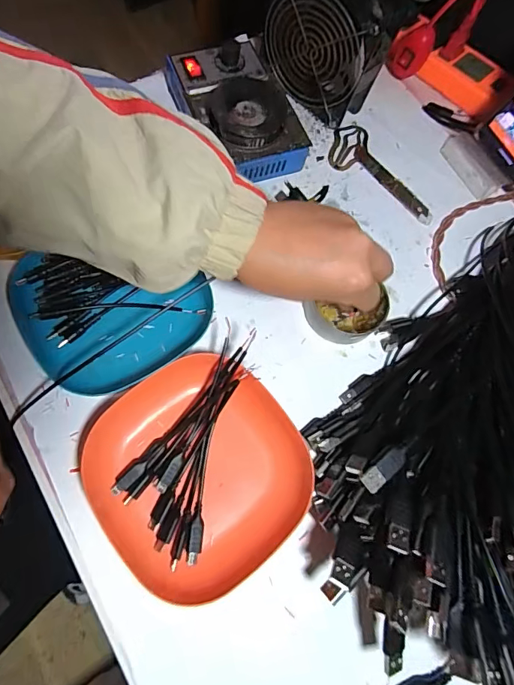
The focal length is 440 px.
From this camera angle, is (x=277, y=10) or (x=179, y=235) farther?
(x=277, y=10)

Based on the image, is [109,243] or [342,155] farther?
[342,155]

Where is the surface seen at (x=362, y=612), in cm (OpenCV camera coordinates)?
(6.7, 17.6, 33.1)

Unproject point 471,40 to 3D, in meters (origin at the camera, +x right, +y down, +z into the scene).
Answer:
(0.228, -0.327, 0.460)

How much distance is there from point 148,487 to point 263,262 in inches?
7.09

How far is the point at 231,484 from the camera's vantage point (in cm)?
33.5

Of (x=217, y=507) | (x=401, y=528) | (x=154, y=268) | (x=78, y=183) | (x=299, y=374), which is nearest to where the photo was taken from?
(x=78, y=183)

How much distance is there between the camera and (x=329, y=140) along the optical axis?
0.45 metres

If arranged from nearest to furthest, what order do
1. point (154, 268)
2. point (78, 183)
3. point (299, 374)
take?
1. point (78, 183)
2. point (154, 268)
3. point (299, 374)

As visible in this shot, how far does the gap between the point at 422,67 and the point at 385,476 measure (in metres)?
0.44

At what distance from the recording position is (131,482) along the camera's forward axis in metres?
0.32

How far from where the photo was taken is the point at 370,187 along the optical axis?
0.44m

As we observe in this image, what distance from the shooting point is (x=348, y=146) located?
0.45 meters

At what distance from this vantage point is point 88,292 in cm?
34.8

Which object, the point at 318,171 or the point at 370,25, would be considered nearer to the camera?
the point at 370,25

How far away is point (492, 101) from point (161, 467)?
49.6 centimetres

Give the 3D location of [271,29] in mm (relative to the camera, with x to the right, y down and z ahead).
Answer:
(13, -317, 410)

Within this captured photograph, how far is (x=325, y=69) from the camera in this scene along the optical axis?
1.336 ft

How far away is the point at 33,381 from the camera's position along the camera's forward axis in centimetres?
32.9

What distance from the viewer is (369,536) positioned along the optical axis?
0.30m

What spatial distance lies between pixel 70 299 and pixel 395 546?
0.28 metres

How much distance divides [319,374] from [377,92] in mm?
333
